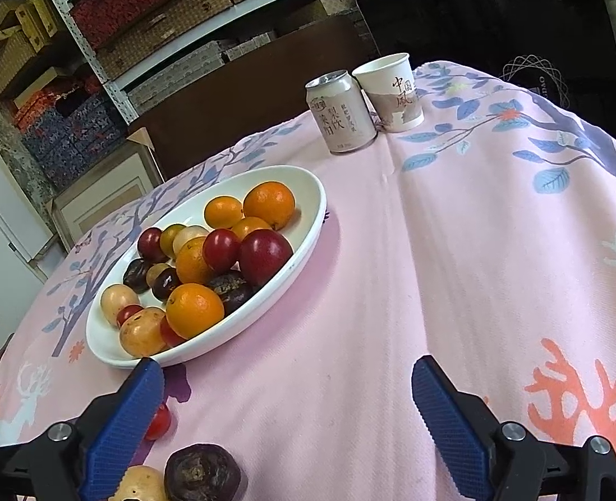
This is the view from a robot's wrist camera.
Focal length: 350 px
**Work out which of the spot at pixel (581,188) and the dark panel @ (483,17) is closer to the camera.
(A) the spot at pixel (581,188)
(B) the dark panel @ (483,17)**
(A) the spot at pixel (581,188)

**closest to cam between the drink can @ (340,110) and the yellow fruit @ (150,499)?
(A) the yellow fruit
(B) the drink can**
(A) the yellow fruit

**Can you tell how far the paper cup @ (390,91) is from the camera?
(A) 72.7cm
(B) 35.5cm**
(B) 35.5cm

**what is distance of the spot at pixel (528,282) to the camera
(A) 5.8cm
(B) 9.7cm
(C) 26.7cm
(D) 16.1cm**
(D) 16.1cm

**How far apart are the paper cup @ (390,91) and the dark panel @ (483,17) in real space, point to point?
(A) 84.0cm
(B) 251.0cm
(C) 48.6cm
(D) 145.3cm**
(A) 84.0cm

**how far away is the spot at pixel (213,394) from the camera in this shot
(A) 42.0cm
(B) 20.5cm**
(B) 20.5cm

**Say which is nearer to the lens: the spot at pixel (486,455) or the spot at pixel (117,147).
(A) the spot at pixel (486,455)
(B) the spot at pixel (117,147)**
(A) the spot at pixel (486,455)

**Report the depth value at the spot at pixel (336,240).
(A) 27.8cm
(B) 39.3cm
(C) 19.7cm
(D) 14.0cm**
(A) 27.8cm

